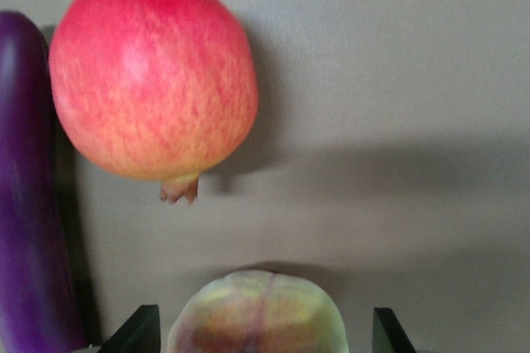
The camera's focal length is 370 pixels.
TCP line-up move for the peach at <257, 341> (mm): left: 4, then down: 3
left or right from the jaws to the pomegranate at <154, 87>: left
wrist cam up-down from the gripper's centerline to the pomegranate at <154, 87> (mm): up: 95
